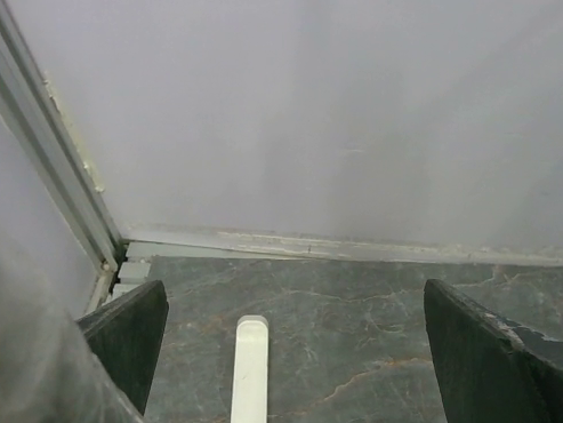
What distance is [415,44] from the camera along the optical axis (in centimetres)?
32.1

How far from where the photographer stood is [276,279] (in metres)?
0.472

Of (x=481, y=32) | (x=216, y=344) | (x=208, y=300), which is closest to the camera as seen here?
(x=481, y=32)

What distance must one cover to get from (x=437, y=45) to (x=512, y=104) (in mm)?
81

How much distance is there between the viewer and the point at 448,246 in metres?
0.469

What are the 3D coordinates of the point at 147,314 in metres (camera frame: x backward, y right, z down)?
(-0.131, -0.039, 0.030)

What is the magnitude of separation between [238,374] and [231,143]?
20.6cm

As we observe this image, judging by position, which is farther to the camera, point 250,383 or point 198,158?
point 198,158

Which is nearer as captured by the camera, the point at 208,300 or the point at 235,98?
the point at 235,98

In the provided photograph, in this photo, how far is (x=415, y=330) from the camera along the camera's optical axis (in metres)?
0.420

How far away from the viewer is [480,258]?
46.8 cm

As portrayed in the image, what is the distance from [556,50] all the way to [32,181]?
446 mm

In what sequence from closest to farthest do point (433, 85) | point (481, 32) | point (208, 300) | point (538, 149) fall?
1. point (481, 32)
2. point (433, 85)
3. point (538, 149)
4. point (208, 300)

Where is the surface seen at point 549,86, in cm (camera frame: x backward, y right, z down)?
(-32.9, 20.2, -9.4)

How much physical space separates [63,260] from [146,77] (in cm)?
21.9

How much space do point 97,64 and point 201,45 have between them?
0.093m

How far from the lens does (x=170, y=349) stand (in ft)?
1.391

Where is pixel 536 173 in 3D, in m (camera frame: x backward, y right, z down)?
(-0.386, 0.226, -0.034)

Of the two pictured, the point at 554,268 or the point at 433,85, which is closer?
the point at 433,85

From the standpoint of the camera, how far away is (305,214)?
0.466 metres

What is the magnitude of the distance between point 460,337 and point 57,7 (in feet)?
1.183

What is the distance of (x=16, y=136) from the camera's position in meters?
0.394

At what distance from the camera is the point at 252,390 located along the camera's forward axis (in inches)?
14.77
